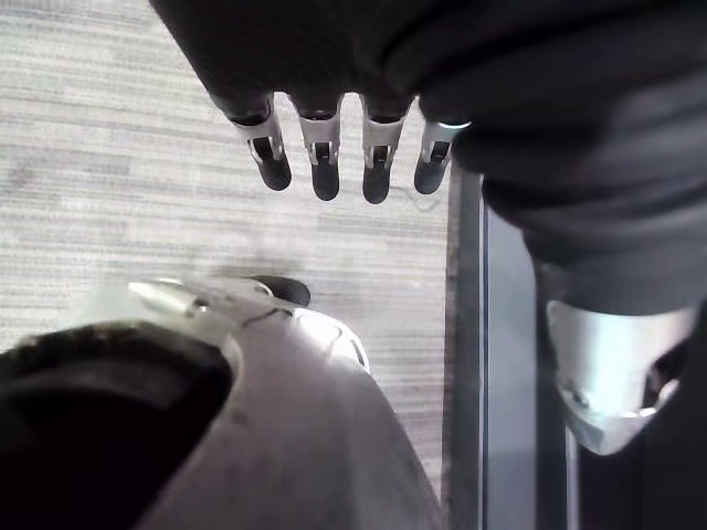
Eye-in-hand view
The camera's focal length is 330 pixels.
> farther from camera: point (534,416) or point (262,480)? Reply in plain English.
For point (534,416) versus point (262,480), the deeper object is point (534,416).
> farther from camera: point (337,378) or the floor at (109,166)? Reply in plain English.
For point (337,378) versus the floor at (109,166), the deeper object is the floor at (109,166).
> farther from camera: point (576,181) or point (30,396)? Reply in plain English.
For point (576,181) versus point (30,396), the deeper object is point (30,396).
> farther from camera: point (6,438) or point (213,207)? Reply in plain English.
For point (6,438) versus point (213,207), the deeper object is point (213,207).
